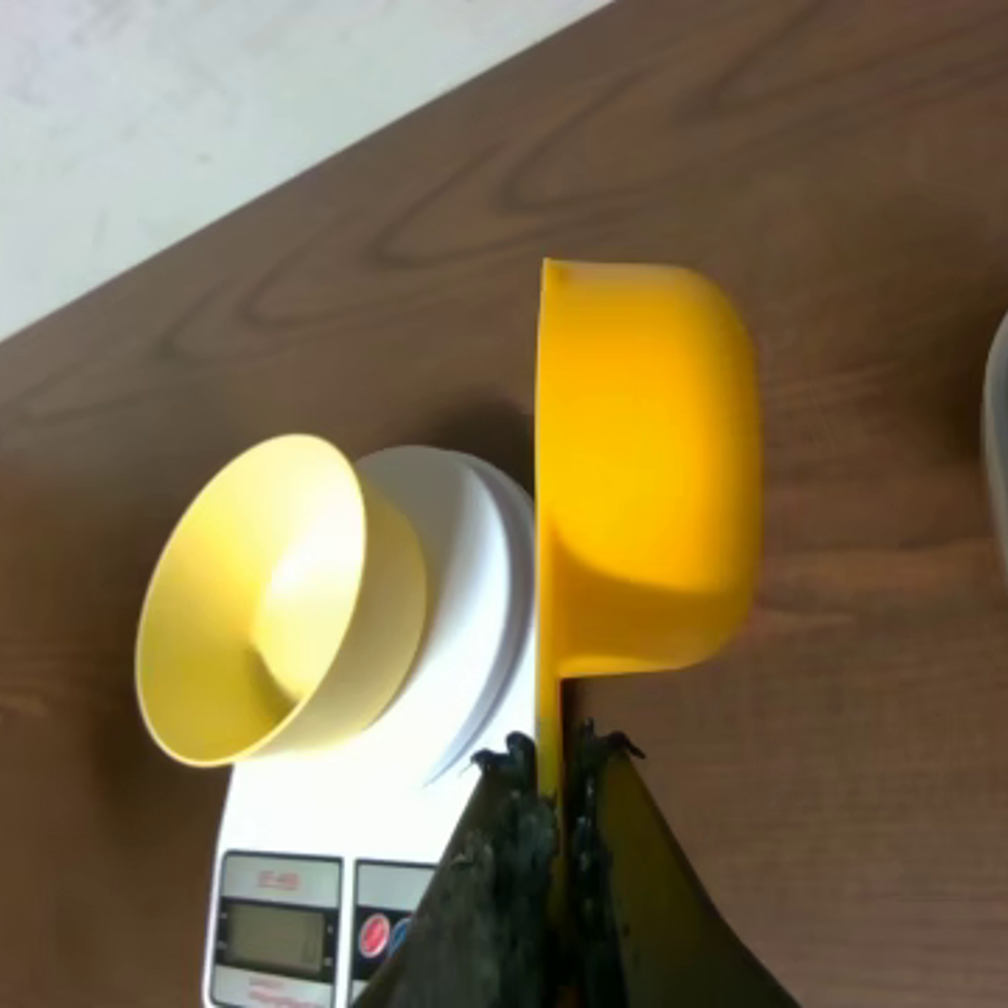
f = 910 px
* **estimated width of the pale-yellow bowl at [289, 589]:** 12 cm
